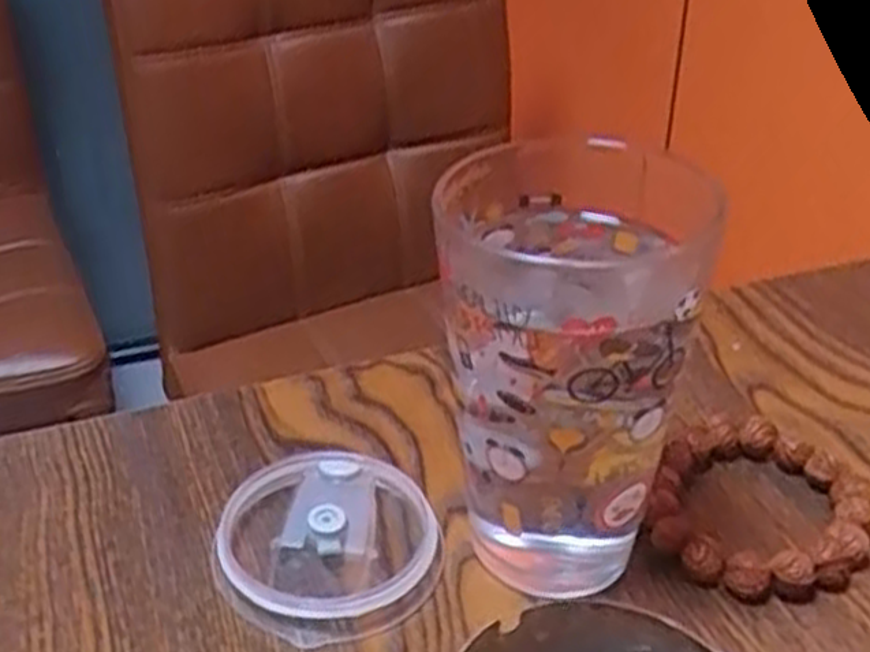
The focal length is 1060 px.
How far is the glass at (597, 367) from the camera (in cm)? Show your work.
Edge pixels: (583, 136), (583, 597)
Real size ≈ 15.7 cm
Size in the image = 597 - 136 = 461 px
Distance = focal length * real size / size in the image = 1060 * 15.7 / 461 = 36.1 cm
